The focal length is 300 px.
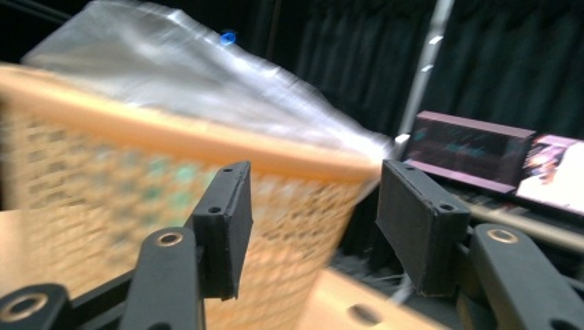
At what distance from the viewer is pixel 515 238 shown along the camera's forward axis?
0.07m

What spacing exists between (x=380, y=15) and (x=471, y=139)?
1.17 m

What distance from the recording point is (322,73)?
2.48m

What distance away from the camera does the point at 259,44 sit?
175.6 cm

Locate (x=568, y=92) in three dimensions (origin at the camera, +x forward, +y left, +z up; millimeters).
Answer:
(1694, -1574, 410)

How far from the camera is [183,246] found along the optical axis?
64mm

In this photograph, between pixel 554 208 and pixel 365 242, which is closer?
pixel 554 208

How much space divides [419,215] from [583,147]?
206.1cm

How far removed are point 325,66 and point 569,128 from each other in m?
1.63

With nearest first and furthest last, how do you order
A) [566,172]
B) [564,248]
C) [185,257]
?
[185,257]
[564,248]
[566,172]

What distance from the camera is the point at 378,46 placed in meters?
2.27

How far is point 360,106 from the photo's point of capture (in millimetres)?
2306

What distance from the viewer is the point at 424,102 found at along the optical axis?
6.747ft

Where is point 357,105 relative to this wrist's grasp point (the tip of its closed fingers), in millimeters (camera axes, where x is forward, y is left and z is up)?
(2207, -501, 468)

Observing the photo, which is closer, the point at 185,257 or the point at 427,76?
the point at 185,257

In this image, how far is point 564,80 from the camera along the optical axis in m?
1.71

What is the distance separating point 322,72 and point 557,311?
256.2 cm

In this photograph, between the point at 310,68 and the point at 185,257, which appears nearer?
the point at 185,257

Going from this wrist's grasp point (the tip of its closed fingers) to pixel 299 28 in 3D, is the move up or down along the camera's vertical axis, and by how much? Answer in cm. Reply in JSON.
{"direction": "up", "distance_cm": 85.1}

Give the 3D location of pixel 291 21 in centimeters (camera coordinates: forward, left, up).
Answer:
(178.1, 0.1, 85.7)

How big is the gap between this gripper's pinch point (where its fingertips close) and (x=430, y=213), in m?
0.05

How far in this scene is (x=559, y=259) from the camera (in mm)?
1414

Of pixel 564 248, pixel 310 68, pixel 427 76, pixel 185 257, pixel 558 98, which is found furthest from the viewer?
pixel 310 68

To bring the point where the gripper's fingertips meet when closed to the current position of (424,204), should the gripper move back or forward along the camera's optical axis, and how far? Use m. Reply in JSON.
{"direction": "back", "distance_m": 0.034}

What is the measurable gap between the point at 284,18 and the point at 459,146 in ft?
4.24

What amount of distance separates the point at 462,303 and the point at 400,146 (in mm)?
2201

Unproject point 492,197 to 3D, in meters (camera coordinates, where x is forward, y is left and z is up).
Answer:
(1.715, -1.158, -0.189)
